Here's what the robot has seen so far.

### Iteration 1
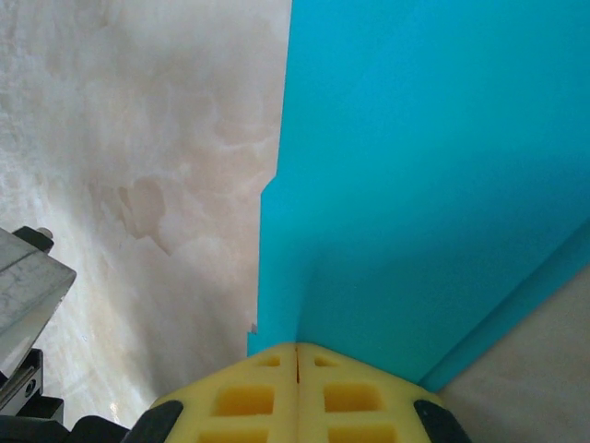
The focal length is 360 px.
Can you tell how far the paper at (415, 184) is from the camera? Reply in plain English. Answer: About 2.5 inches.
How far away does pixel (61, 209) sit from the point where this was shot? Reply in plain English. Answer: 8.5 inches from the camera.

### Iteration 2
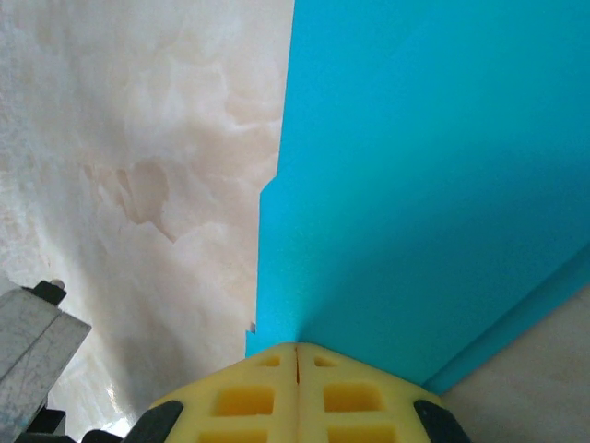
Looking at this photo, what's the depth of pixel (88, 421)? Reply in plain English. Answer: The depth is 9.6 inches.

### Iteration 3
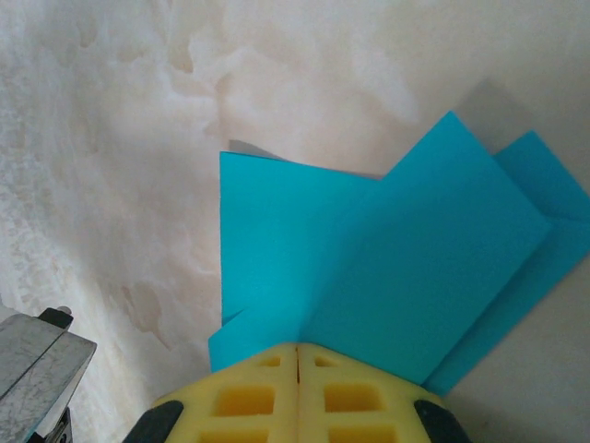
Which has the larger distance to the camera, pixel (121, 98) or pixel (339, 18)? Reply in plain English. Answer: Pixel (121, 98) is more distant.
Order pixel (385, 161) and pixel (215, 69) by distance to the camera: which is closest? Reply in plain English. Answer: Pretty sure it's pixel (385, 161).
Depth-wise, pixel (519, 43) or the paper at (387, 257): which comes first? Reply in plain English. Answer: That would be pixel (519, 43).

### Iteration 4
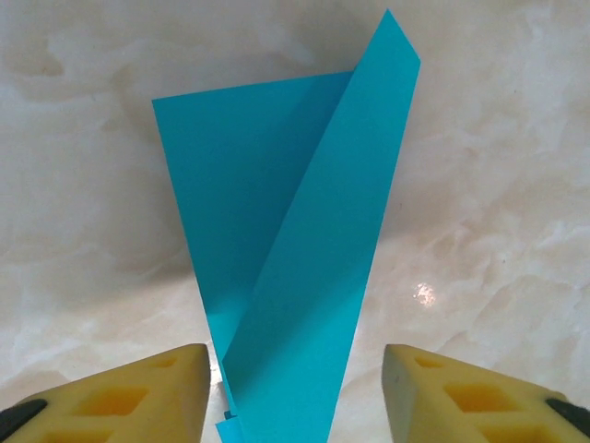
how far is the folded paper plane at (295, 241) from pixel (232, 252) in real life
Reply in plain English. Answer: Straight line: 0.8 inches.
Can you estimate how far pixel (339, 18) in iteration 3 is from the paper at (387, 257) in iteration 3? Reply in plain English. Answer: Around 1.8 inches.

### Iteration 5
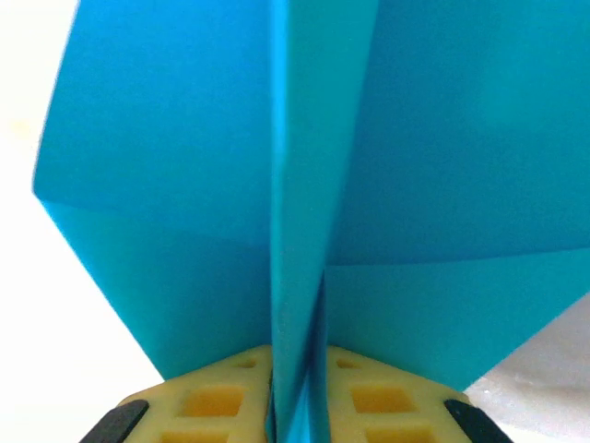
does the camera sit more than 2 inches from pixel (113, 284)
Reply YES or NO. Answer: YES
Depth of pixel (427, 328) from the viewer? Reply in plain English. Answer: Approximately 2.9 inches.
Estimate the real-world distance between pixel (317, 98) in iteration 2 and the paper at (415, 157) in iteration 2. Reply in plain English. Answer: It comes to 1.0 inches.
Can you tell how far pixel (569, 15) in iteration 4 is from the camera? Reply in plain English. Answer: It's about 4.7 inches away.

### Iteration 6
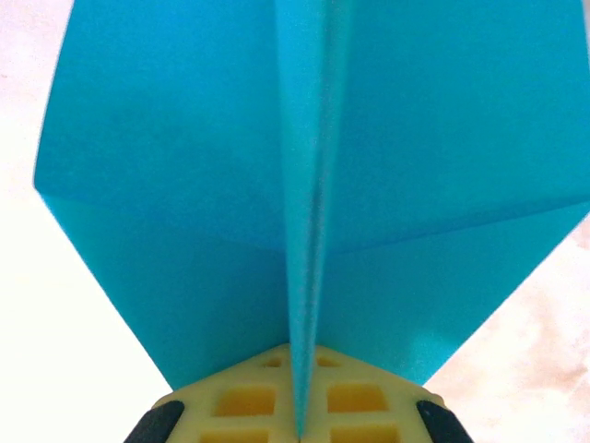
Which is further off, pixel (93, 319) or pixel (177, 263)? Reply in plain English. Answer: Farther: pixel (93, 319)
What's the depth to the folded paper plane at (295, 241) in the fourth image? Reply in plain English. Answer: The camera is 3.5 inches from the folded paper plane at (295, 241) in the fourth image.
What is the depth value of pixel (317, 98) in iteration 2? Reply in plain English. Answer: The depth is 2.9 inches.
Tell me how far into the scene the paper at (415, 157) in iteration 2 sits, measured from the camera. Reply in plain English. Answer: Approximately 2.4 inches.
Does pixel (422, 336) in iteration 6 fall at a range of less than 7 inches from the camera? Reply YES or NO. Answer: YES
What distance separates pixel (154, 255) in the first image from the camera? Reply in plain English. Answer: It's roughly 5.6 inches from the lens.
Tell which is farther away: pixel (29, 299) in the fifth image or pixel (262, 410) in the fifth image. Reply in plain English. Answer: pixel (29, 299) in the fifth image
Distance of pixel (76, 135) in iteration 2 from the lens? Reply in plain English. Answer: Close to 6.8 inches.
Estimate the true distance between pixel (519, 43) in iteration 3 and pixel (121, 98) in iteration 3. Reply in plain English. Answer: Looks like 5.3 inches.
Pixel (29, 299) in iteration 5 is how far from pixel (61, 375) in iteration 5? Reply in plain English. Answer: Roughly 1.3 inches.
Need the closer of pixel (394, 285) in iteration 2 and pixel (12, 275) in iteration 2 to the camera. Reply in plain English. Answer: Closer: pixel (394, 285) in iteration 2
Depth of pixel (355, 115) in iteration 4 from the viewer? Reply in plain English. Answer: Roughly 3.6 inches.
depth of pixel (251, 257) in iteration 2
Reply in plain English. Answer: 4.0 inches from the camera.
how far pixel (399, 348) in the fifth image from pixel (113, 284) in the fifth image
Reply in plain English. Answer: Somewhere around 2.3 inches.
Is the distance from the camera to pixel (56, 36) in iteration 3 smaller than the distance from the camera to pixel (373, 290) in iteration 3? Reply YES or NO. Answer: NO
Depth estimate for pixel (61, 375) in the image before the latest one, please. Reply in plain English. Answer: Somewhere near 5.4 inches.
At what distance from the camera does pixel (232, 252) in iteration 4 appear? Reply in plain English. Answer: 3.9 inches or so.
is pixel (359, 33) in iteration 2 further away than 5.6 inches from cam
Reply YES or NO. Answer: NO
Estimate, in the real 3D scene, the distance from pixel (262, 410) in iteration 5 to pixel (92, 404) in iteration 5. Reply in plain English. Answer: Best guess: 4.4 inches.
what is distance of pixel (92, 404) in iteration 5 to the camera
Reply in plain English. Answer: Approximately 5.4 inches.
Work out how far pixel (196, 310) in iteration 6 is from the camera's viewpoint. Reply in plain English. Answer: Estimated at 3.2 inches.
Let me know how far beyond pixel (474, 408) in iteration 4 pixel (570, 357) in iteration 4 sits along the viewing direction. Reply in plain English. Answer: Roughly 3.2 inches.
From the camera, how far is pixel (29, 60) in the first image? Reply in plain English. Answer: Pixel (29, 60) in the first image sits about 8.5 inches away.
